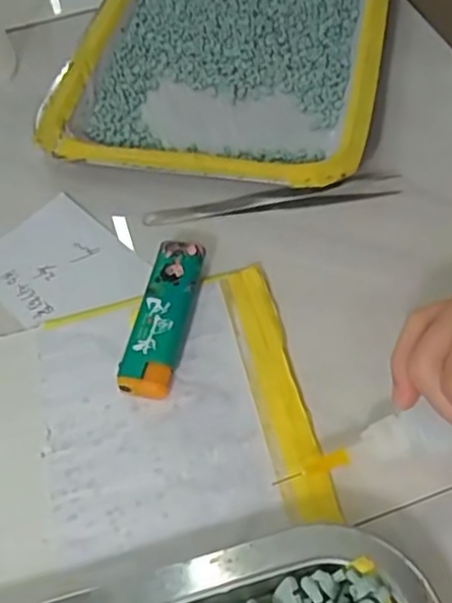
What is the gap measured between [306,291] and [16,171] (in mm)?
205

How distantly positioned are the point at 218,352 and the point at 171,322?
0.025 m

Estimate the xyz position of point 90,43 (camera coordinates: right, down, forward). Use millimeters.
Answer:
(-86, -165, 437)

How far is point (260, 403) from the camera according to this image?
30.0 cm

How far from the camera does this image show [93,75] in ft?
1.394

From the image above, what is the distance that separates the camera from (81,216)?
1.250 feet

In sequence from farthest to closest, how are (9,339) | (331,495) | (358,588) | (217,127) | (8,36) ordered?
(8,36) → (217,127) → (9,339) → (331,495) → (358,588)

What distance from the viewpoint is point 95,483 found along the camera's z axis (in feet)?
0.941

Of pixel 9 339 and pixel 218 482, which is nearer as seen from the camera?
pixel 218 482

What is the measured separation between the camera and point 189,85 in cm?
43.8

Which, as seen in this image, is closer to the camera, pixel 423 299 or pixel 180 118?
pixel 423 299

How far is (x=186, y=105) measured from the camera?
0.430 meters

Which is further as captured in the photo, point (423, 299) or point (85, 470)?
point (423, 299)

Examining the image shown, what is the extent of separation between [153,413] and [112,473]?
1.17 inches

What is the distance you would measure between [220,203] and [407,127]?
120 mm

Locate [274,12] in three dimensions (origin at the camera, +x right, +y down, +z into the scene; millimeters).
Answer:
(33, -197, 462)

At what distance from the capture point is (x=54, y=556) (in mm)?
274

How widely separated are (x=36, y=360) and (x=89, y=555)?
94 millimetres

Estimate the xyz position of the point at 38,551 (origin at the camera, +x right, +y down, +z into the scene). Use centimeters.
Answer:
(-7.1, 9.5, 27.7)

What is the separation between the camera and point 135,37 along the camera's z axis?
18.11 inches

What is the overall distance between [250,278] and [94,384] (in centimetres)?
8.8

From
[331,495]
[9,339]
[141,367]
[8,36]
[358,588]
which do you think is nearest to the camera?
[358,588]

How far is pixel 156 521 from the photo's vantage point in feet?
0.906
